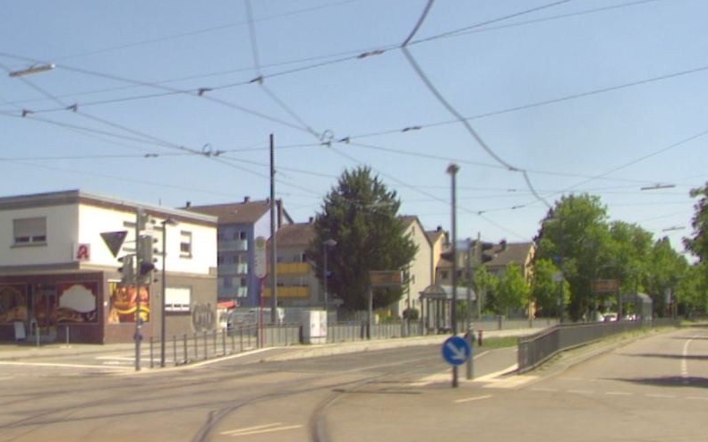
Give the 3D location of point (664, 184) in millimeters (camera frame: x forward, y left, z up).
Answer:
(52216, -16033, 1640)

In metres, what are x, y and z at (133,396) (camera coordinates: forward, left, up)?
(15.99, 4.10, -3.18)

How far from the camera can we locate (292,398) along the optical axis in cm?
1639

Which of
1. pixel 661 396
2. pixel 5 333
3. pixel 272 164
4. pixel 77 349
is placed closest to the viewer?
pixel 661 396

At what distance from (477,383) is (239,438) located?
10.5 metres

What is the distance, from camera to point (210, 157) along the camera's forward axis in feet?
75.1

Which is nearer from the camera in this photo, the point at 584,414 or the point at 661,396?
the point at 584,414

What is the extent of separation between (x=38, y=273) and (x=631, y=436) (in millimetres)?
34531

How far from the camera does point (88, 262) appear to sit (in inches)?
1523

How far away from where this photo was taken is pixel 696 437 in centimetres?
1223

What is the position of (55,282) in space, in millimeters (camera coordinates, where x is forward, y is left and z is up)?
(42056, 14794, -2826)

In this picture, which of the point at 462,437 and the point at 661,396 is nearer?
the point at 462,437

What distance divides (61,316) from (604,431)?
3411cm

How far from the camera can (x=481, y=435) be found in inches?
467

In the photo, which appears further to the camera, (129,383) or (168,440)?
(129,383)

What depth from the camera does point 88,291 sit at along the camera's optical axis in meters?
41.4

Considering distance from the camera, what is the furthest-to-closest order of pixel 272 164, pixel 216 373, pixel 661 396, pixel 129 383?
pixel 272 164 → pixel 216 373 → pixel 129 383 → pixel 661 396

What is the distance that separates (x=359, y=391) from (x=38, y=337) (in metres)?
22.0

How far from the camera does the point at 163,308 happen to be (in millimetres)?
46390

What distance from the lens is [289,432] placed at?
1153 cm

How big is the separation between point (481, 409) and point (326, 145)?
8.76m

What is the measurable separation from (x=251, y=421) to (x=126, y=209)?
3243 centimetres

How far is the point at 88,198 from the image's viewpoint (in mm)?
40156
